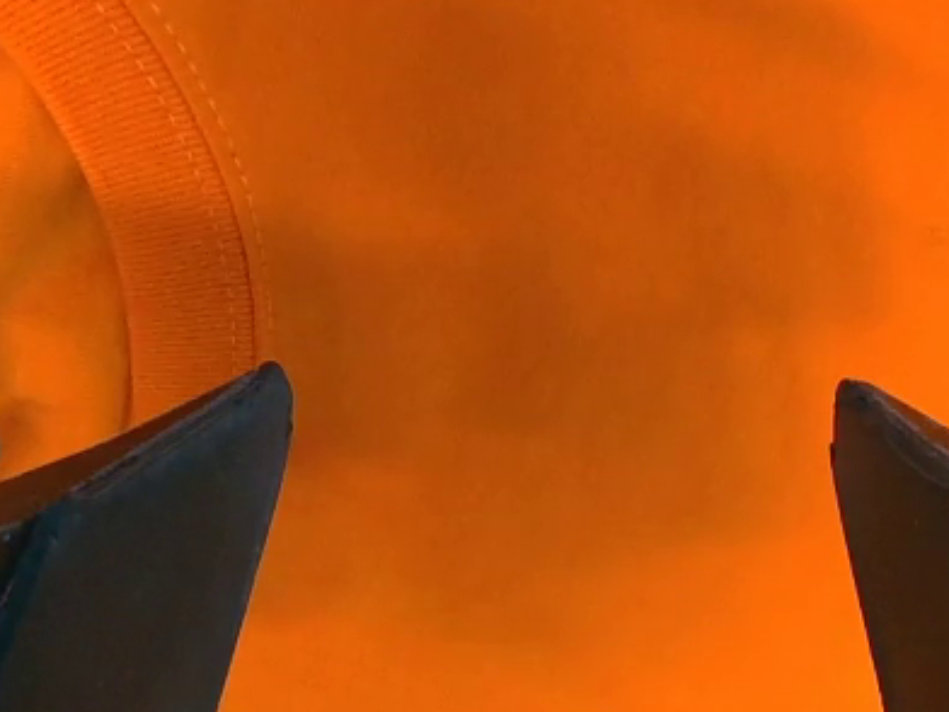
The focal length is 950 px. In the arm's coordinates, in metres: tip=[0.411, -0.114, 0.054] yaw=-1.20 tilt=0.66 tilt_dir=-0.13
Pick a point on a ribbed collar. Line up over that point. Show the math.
Ribbed collar: at (141, 182)
Going straight down, the gripper lands at: (496, 317)
Offset right in the image ≈ -0.059 m
Offset up in the image ≈ 0.031 m
Image right, in the arm's axes = (cos(yaw), sin(yaw)) = (cos(-1.20), sin(-1.20)) = (0.362, -0.932)
Image up, in the arm's axes = (-sin(yaw), cos(yaw)) = (0.932, 0.362)
Move = offset right × image right + offset up × image up = -0.059 × (0.362, -0.932) + 0.031 × (0.932, 0.362) = (0.008, 0.066) m
New position = tip + move = (0.411, -0.114) + (0.008, 0.066) = (0.419, -0.048) m
Length of the move = √(0.008² + 0.066²) = 0.066 m
Lined up before the move (within 0.02 m)? 0.066 ≥ 0.02, so no
